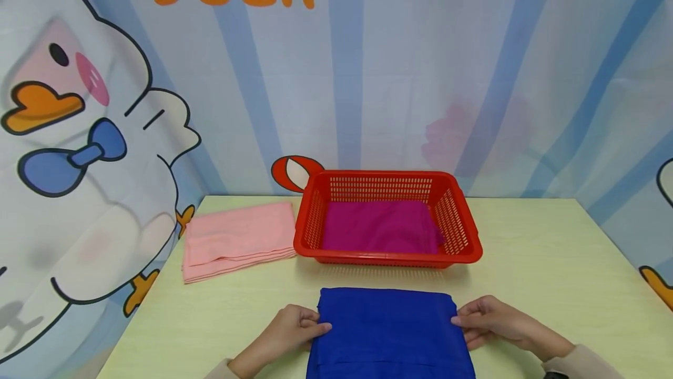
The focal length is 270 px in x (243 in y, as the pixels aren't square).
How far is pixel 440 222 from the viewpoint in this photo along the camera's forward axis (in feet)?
2.101

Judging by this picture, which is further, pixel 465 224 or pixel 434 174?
pixel 434 174

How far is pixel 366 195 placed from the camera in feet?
2.292

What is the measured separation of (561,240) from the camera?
600 mm

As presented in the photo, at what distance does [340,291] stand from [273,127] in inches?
15.90

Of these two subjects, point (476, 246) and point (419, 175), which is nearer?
point (476, 246)

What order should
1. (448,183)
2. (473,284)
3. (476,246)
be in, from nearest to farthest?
(476,246) < (473,284) < (448,183)

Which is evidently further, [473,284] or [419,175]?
[419,175]

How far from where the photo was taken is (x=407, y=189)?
2.320 ft

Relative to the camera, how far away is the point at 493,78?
489 mm

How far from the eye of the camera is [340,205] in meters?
0.681

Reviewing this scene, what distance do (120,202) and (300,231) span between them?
317 mm

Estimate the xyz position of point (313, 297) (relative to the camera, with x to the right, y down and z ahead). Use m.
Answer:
(-0.047, 0.237, 0.543)

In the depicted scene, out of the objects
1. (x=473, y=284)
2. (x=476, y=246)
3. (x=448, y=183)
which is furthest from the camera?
(x=448, y=183)

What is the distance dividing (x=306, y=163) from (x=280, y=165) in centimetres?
6.8

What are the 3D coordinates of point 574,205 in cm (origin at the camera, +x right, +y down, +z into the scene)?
(59.6, 4.3, 68.5)

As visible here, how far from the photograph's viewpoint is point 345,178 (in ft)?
2.296

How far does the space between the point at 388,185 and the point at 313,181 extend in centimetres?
19.9

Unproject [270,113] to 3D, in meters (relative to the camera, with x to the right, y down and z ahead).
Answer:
(-0.142, -0.178, 0.574)

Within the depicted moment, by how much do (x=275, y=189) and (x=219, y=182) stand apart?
0.149 metres

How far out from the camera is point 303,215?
56.2 cm

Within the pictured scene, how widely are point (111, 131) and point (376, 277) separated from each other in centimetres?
56.2

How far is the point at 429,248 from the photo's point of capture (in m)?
0.576
